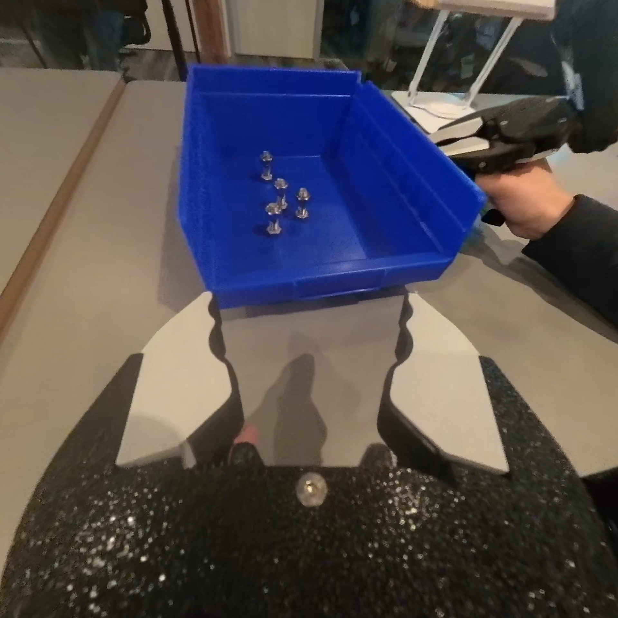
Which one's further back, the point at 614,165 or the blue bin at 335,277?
Looks like the point at 614,165.
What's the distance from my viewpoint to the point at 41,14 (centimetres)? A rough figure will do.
That's 123 cm.
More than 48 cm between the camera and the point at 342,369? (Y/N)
N
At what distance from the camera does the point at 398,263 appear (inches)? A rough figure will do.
8 in, roughly.
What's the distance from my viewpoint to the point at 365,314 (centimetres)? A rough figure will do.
About 25 cm.
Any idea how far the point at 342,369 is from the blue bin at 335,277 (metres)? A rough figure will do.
Straight line: 0.08 m.
